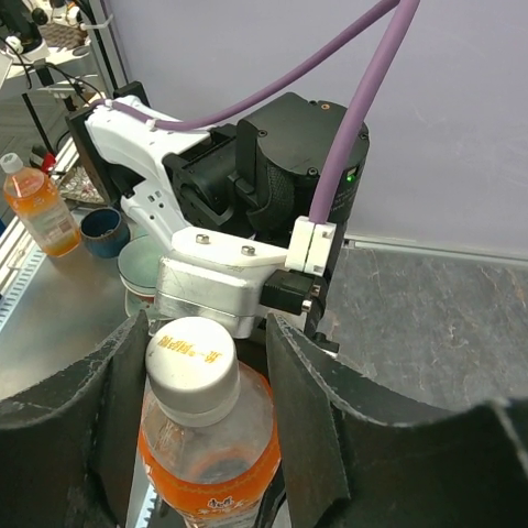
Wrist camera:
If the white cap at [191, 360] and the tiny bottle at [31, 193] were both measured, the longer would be the tiny bottle.
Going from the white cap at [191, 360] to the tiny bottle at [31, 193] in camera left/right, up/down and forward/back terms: 290 millimeters to the left, 147 millimeters up and 563 millimeters forward.
